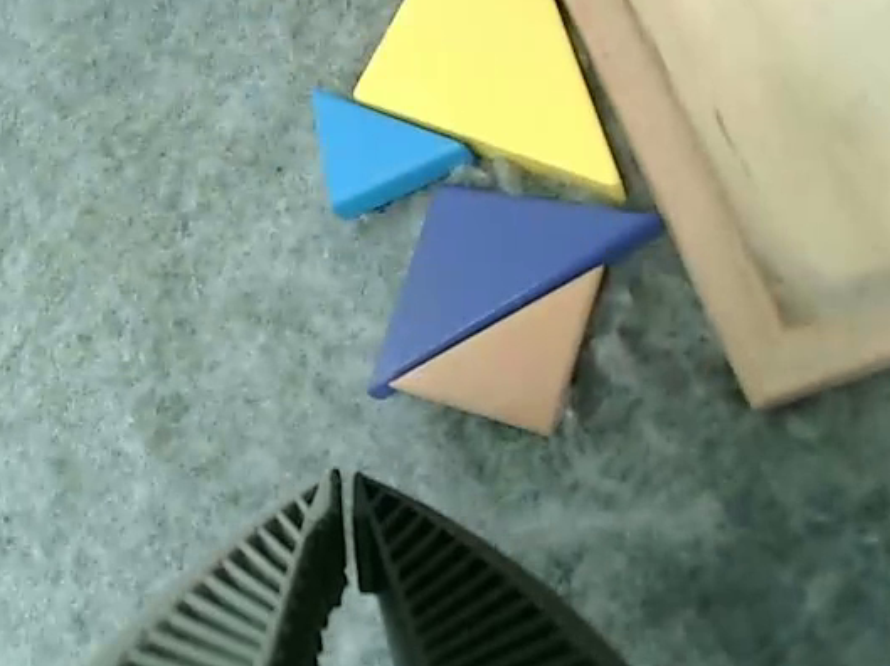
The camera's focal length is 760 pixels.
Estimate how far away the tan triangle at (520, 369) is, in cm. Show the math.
Real span ≈ 2.4 cm
Opposite edges: (495, 323), (554, 429)
Apparent span = √((554 - 495)² + (429 - 323)²) = 121 px
Depth = focal length × real span / apparent span = 760 × 2.4 / 121 = 15.1 cm
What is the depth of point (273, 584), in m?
0.10
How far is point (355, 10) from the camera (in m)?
0.19
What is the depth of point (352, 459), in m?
0.17
